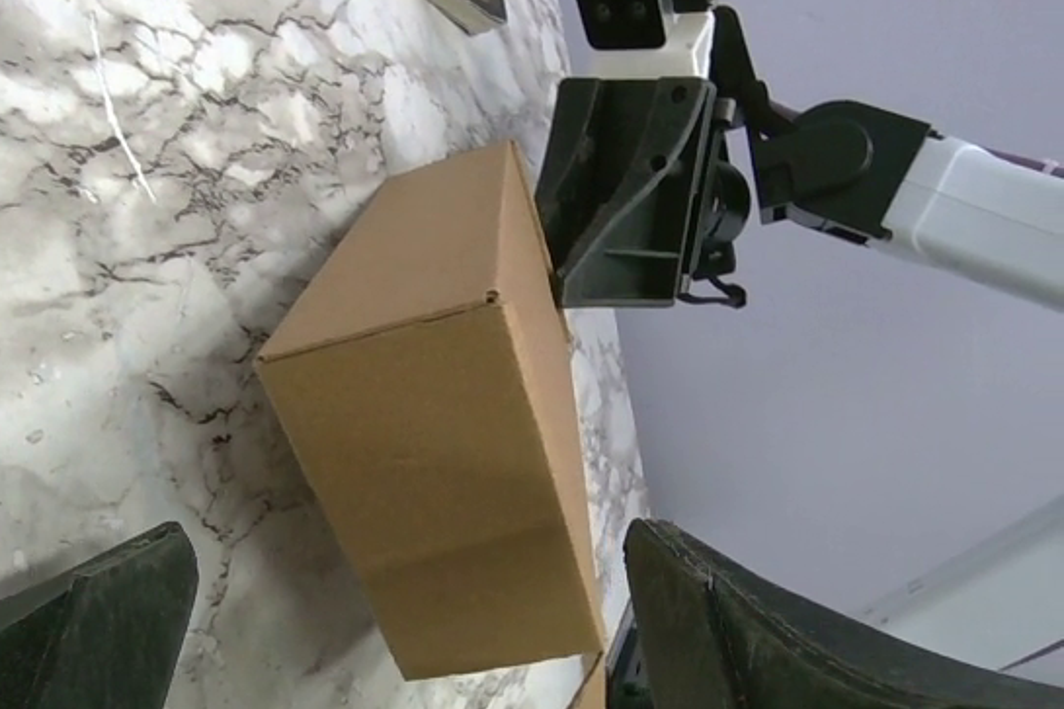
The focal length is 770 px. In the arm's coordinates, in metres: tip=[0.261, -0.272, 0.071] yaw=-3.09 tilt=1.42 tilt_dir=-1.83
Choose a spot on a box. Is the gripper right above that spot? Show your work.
Box: at (414, 372)
Where the gripper would land: (169, 565)
Gap right in the image ~ -0.008 m, after correcting for the viewing angle (in raw pixels, the point is right of the landing spot)
Gap up in the image ~ 0.030 m
Image right, in the arm's axes = (cos(yaw), sin(yaw)) = (cos(-3.09), sin(-3.09)) = (-0.999, -0.052)
Image up, in the arm's axes = (-sin(yaw), cos(yaw)) = (0.052, -0.999)
Move = gap right * image right + gap up * image up = -0.008 * (-0.999, -0.052) + 0.030 * (0.052, -0.999) = (0.010, -0.030) m
Target = tip + move = (0.261, -0.272) + (0.010, -0.030) = (0.271, -0.302) m
Distance to move = sqrt(0.010**2 + (-0.030)**2) = 0.032 m
Lined up (within 0.02 m)? 0.032 >= 0.02, so no
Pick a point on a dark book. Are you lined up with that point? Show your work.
Dark book: at (467, 6)
Where the gripper would land: (169, 565)
Gap right in the image ~ 0.133 m
Gap up in the image ~ 0.308 m
Image right, in the arm's axes = (cos(yaw), sin(yaw)) = (cos(-3.09), sin(-3.09)) = (-0.999, -0.052)
Image up, in the arm's axes = (-sin(yaw), cos(yaw)) = (0.052, -0.999)
Move = gap right * image right + gap up * image up = 0.133 * (-0.999, -0.052) + 0.308 * (0.052, -0.999) = (-0.117, -0.315) m
Target = tip + move = (0.261, -0.272) + (-0.117, -0.315) = (0.144, -0.587) m
Distance to move = sqrt((-0.117)**2 + (-0.315)**2) = 0.336 m
Lined up (within 0.02 m)? 0.336 >= 0.02, so no
